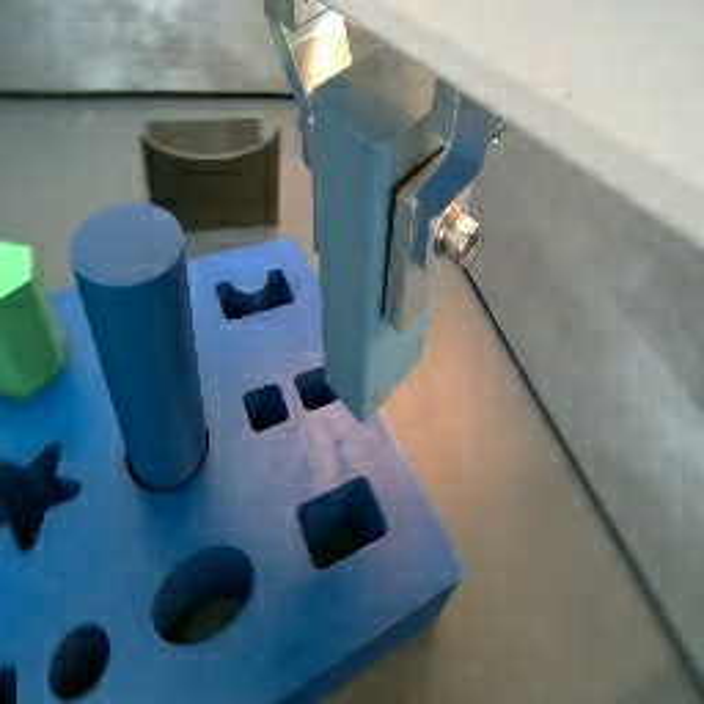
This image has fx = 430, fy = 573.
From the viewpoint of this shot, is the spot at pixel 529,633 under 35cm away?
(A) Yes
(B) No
A
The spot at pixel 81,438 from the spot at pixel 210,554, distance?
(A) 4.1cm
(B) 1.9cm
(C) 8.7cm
C
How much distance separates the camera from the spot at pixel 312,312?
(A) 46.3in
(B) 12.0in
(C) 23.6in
B
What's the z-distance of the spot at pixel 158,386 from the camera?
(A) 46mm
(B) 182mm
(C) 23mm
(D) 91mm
B
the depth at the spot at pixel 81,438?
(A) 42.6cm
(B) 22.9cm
B
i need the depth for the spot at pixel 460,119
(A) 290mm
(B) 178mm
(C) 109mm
C
